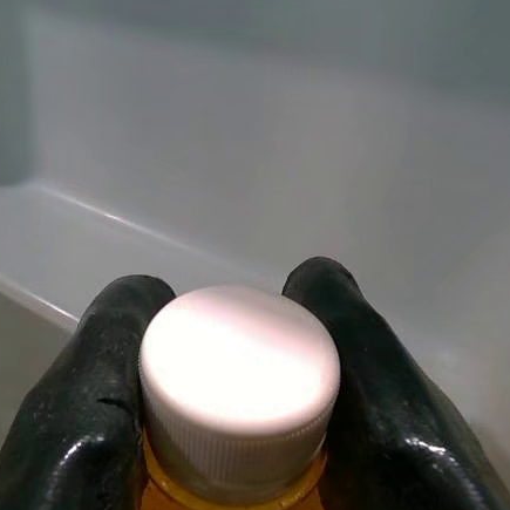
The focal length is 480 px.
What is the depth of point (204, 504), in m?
0.07
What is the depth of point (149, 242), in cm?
20.3
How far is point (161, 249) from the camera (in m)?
0.20
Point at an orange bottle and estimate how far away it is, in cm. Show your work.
Location: (236, 461)
Edges: (147, 419), (328, 421)
Span in pixels = sqrt((328 - 147)^2 + (421 - 419)^2) = 181 px
Actual span ≈ 2.4 cm
Depth = focal length * actual span / span in pixels = 480 * 2.4 / 181 = 6.4 cm
